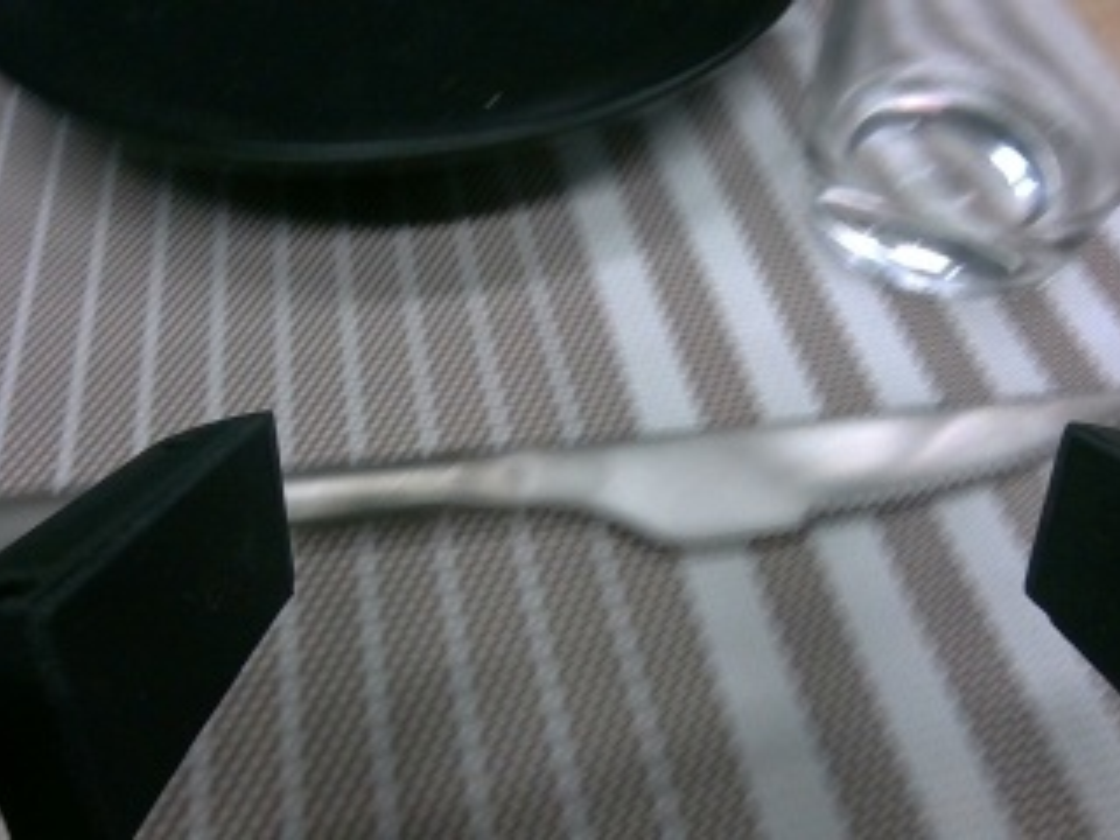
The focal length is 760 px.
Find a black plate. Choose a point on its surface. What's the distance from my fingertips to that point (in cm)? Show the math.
Where the fingertips would meet: pixel (653, 470), depth ≈ 11.4 cm
Black plate: pixel (236, 78), depth ≈ 16.9 cm
Ahead = object depth - fingertip depth = 16.9 - 11.4 = 5.5 cm
Right of the fingertips ≈ -8.9 cm
Down from the fingertips ≈ -8.4 cm
Distance = √(ahead² + right² + down²) = √(5.5² + (-8.9)² + (-8.4)²) = 13.4 cm
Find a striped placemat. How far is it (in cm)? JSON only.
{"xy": [530, 677], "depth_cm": 11.5}
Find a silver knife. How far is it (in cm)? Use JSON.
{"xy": [705, 488], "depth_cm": 12.7}
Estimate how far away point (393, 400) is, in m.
0.140
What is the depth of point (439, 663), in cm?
11.5
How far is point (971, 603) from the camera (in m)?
0.121
